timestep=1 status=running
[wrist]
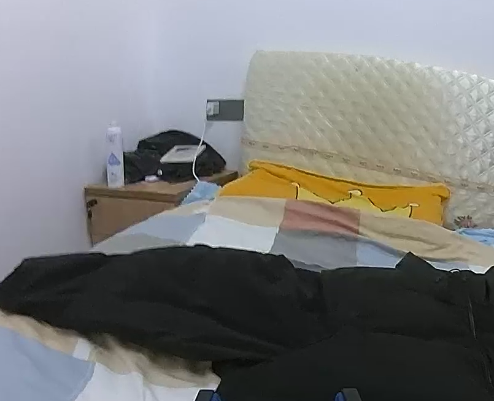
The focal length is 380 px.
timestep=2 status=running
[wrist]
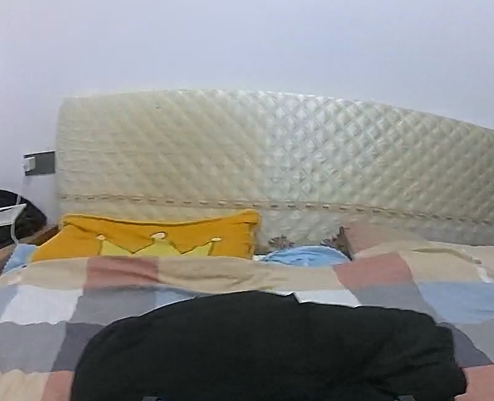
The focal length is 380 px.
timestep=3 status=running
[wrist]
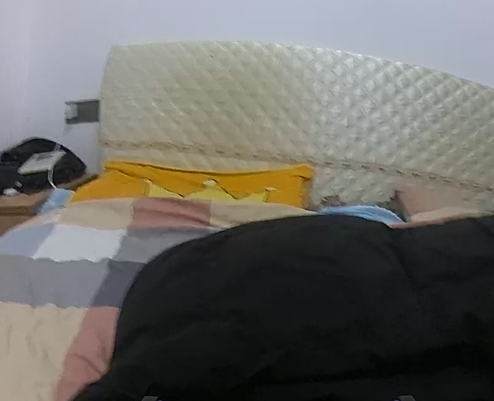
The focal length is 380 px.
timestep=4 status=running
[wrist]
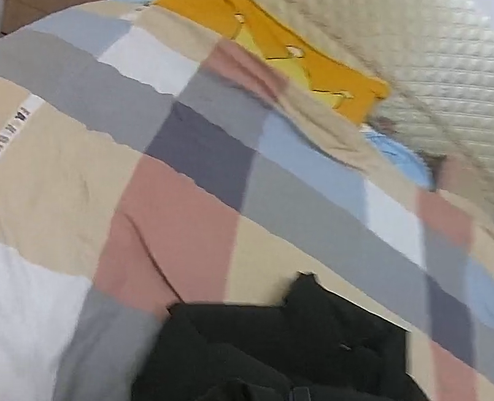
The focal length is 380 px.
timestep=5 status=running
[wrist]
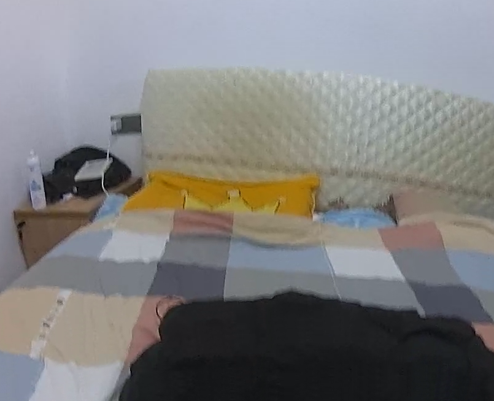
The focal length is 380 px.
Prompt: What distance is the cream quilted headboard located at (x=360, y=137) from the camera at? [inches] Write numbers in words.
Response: Fifty-three inches

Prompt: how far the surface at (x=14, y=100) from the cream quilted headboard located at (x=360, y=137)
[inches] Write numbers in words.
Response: Fifty-four inches

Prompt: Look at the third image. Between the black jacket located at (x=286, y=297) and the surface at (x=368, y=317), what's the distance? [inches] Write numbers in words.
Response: Three inches

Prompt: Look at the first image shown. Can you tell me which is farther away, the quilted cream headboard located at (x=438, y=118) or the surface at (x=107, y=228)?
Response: The surface at (x=107, y=228)

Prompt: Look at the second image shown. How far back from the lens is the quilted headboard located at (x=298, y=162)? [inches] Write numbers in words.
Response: Forty-eight inches

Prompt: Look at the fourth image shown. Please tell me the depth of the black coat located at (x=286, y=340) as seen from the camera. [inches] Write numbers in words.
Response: Seventeen inches

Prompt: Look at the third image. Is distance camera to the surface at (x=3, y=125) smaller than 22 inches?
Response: No

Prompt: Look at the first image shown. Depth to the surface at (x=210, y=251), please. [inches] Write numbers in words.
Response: Twenty-one inches

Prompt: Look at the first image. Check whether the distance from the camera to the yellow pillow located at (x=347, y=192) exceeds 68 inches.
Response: No

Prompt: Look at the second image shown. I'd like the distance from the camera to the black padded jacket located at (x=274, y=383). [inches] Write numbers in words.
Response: Thirteen inches

